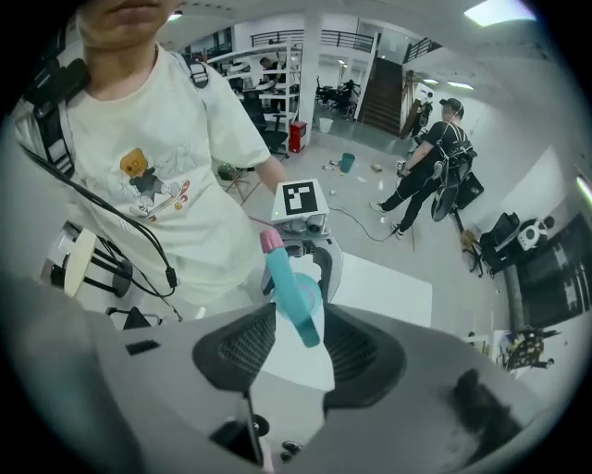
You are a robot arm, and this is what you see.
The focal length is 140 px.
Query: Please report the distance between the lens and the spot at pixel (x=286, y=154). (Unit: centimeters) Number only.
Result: 228.1
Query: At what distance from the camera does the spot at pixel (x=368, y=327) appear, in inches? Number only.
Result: 2.7
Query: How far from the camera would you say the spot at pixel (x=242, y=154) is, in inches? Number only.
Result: 11.5
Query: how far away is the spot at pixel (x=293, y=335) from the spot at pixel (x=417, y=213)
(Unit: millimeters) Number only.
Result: 1963
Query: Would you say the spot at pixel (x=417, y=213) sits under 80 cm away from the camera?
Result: No.
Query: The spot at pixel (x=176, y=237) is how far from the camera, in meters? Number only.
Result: 0.237
